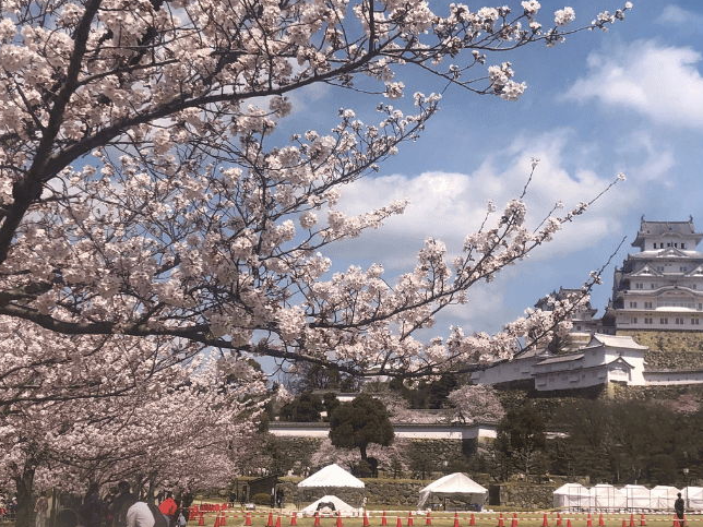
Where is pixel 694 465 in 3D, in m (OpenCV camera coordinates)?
(25.07, 14.77, 64.27)

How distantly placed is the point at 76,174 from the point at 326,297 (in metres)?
3.35

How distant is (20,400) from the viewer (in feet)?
26.6

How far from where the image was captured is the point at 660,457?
210 ft

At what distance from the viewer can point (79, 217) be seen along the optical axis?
639cm

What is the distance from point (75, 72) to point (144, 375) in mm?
5569

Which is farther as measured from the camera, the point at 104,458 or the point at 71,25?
the point at 104,458

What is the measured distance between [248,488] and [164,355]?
57482 mm

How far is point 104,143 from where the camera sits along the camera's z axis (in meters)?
5.61

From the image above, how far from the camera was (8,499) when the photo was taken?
94.6ft

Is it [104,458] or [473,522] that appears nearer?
[104,458]

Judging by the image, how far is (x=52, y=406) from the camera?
1454cm

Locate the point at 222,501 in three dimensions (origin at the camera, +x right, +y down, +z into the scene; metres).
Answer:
(-8.72, 16.26, 63.05)

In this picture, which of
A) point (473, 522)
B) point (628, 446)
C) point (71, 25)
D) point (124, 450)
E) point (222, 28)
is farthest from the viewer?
point (628, 446)

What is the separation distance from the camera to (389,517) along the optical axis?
159 ft

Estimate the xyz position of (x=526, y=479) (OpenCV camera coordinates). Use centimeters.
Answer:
(1228, 1513, 6260)

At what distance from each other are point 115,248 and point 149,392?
1056cm

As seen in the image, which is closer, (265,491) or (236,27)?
(236,27)

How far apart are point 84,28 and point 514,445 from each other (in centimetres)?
6280

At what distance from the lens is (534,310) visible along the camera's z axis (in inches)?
286

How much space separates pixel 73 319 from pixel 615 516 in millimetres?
47848

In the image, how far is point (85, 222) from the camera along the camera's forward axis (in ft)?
22.3

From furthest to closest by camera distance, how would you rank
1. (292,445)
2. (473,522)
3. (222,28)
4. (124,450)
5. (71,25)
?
(292,445) → (473,522) → (124,450) → (71,25) → (222,28)
